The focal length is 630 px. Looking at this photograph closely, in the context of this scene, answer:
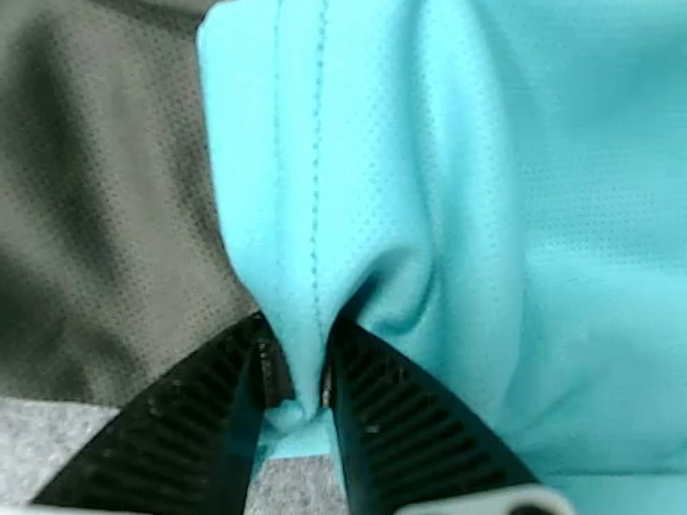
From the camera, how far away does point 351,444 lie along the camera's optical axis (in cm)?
9.6

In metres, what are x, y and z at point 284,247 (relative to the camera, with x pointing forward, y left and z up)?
(0.110, 0.010, 0.002)

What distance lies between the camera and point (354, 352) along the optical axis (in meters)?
0.111

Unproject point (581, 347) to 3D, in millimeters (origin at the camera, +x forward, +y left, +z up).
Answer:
(125, -46, -17)

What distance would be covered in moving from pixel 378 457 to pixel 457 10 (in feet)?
0.230

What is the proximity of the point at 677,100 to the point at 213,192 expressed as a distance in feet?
0.285

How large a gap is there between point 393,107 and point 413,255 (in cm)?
2.6

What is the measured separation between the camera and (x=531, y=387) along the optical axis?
0.416ft

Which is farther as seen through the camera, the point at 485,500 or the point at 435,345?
the point at 435,345

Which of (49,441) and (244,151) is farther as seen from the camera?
(49,441)

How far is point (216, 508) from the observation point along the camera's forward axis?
0.088 meters

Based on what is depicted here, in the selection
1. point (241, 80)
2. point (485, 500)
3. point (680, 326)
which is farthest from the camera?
point (680, 326)

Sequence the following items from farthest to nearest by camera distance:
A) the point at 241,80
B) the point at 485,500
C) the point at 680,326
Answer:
1. the point at 680,326
2. the point at 241,80
3. the point at 485,500

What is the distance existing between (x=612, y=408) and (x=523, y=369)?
0.021 metres

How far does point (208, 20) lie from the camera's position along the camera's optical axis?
108mm

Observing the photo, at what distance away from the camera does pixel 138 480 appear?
8.3 cm

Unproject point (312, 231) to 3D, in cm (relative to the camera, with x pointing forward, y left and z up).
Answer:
(10.8, 0.5, 0.4)

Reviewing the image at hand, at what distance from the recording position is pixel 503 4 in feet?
0.339

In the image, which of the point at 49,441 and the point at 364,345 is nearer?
the point at 364,345

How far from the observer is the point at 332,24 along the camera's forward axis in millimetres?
100

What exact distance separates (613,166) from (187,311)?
0.279 feet

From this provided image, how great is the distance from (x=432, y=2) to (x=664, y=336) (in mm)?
78

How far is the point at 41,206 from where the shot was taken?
0.110 metres
